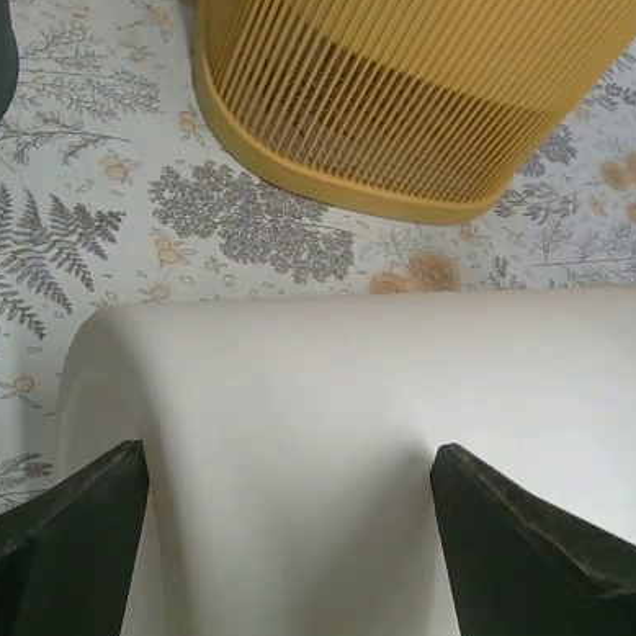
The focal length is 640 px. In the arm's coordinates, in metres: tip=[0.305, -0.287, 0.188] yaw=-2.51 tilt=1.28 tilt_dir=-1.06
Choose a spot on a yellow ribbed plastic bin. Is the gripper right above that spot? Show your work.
Yellow ribbed plastic bin: at (396, 98)
Going straight down, the gripper lands at: (291, 461)
Gap right in the image ≈ 0.099 m
Gap up in the image ≈ 0.240 m
Image right, in the arm's axes = (cos(yaw), sin(yaw)) = (cos(-2.51), sin(-2.51)) = (-0.807, -0.590)
Image up, in the arm's axes = (-sin(yaw), cos(yaw)) = (0.590, -0.807)
Move = gap right · image right + gap up · image up = 0.099 · (-0.807, -0.590) + 0.240 · (0.590, -0.807) = (0.062, -0.252) m
Goal = tip + move = (0.305, -0.287) + (0.062, -0.252) = (0.367, -0.539) m
Distance to move = √(0.062² + (-0.252)²) = 0.260 m
Lined up (within 0.02 m)? 0.260 ≥ 0.02, so no
